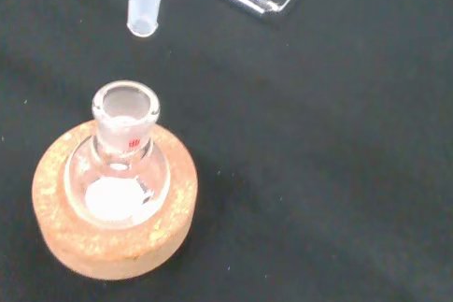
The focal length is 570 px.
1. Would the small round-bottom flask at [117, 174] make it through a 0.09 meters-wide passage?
yes
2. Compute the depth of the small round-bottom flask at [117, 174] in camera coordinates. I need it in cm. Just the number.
26.4
